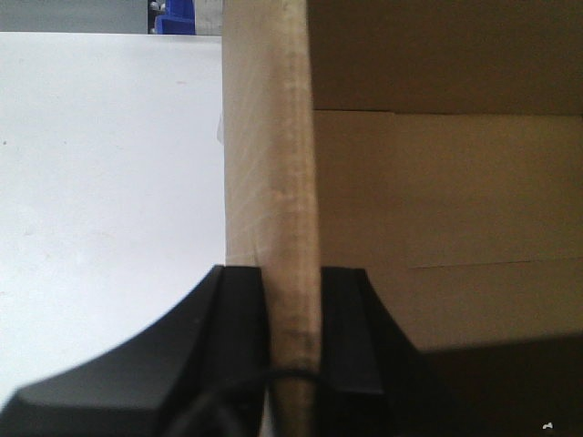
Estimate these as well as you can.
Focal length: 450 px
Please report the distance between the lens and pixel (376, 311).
0.095 m, roughly.

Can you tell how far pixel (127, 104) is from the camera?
Depth: 0.578 m.

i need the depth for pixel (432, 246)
Looks like 0.376 m.

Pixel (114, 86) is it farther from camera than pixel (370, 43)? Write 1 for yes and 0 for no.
1

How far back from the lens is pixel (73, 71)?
The depth is 0.581 m.

